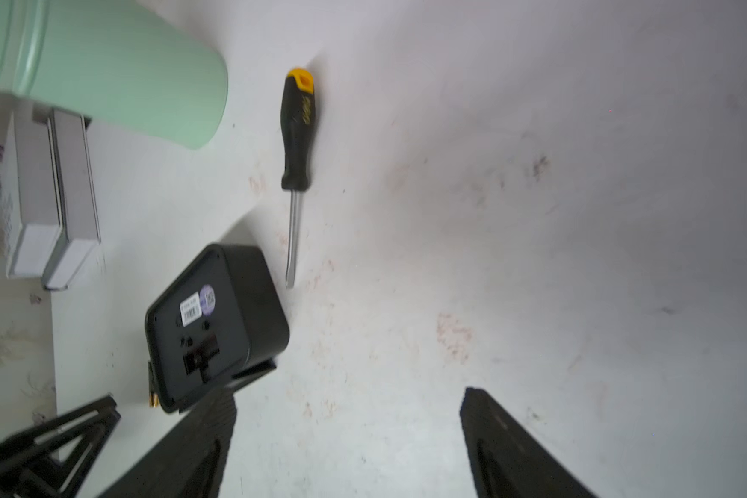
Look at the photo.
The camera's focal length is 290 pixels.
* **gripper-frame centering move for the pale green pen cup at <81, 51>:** Left: 19 centimeters / up: 11 centimeters.
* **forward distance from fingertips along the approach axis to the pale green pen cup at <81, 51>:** 18 centimeters.
